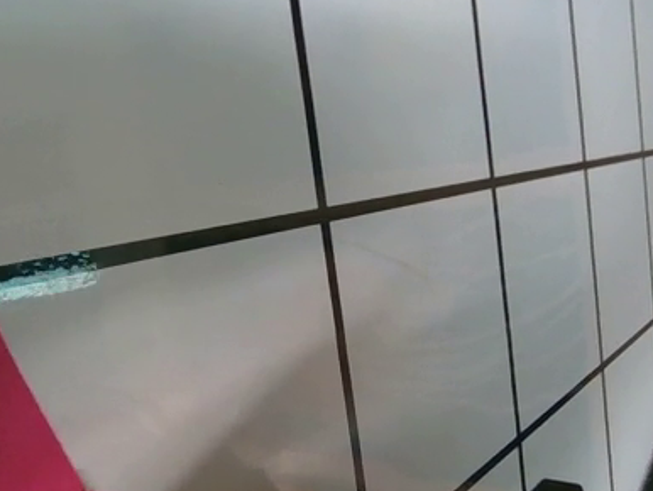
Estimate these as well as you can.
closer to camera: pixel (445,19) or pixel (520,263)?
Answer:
Pixel (445,19)
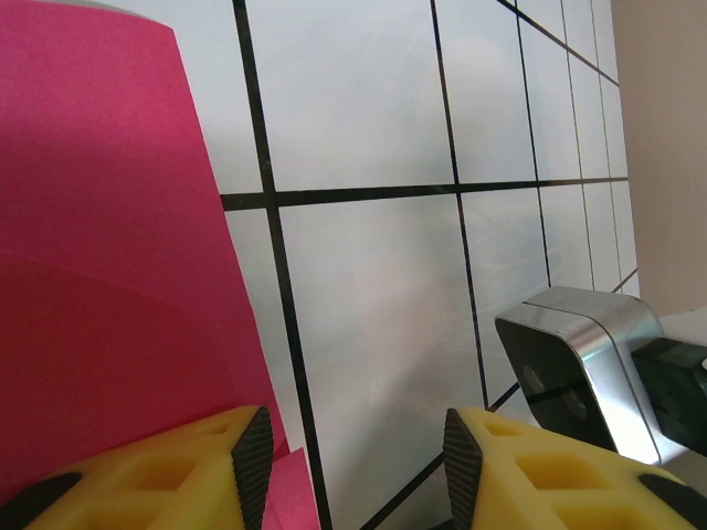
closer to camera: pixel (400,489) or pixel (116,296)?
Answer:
Pixel (116,296)
